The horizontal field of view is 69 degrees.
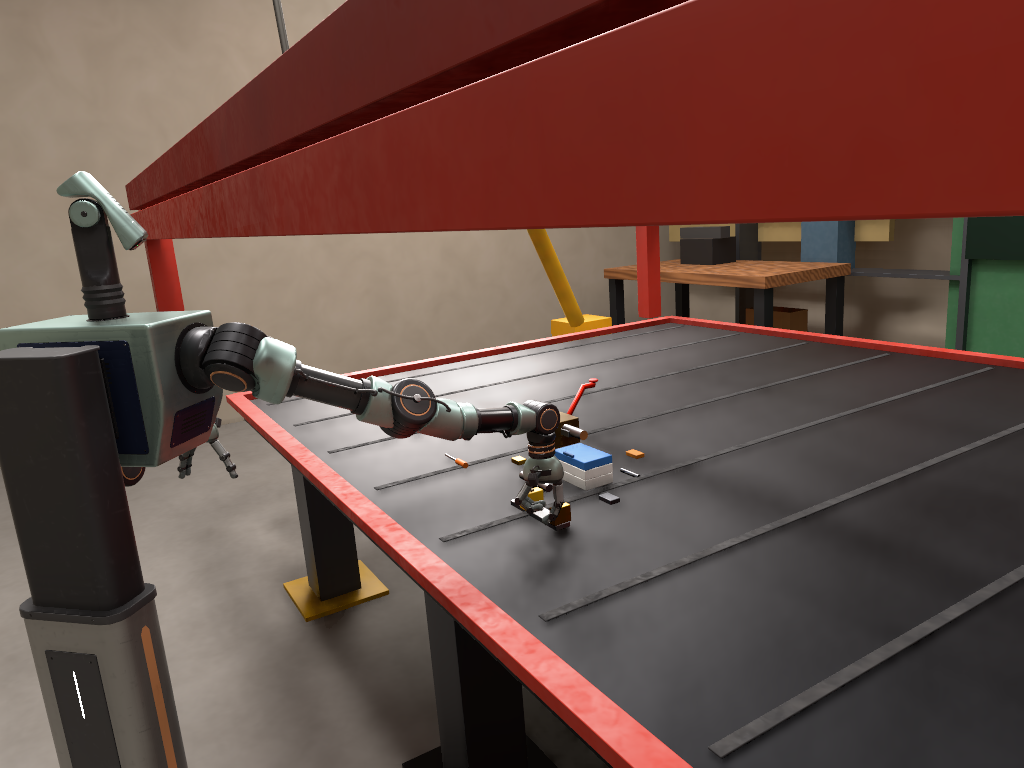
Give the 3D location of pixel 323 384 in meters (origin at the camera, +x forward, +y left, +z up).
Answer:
(1.335, 0.340, -0.001)

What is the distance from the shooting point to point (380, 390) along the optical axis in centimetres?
136.8

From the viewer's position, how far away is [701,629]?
125.2cm

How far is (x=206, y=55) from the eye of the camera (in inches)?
220.99

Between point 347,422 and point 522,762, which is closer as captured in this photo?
point 522,762

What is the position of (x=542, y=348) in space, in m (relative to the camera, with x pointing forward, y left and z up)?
(3.832, -0.158, 0.184)

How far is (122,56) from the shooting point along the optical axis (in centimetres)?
533.6

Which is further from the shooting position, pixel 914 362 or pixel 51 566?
pixel 914 362

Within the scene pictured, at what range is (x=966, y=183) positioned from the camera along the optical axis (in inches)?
9.74

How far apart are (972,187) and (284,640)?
3.016 meters

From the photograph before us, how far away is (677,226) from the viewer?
7.813 metres

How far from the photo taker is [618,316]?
702.4 centimetres

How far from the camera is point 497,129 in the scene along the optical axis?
0.492 metres

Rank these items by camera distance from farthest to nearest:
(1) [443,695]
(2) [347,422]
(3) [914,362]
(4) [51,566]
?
1. (3) [914,362]
2. (2) [347,422]
3. (1) [443,695]
4. (4) [51,566]

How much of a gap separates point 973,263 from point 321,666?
497.9cm

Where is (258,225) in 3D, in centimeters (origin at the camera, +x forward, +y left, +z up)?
(111.7, 38.2, 23.9)

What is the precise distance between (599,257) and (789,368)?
16.318ft

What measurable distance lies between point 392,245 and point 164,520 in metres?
3.292

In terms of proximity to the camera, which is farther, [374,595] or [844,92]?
[374,595]

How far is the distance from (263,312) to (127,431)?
5.120 meters

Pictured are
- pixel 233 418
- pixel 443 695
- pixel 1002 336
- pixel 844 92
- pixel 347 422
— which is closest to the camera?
pixel 844 92

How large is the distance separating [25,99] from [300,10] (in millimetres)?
2113

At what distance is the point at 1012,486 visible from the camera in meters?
1.730
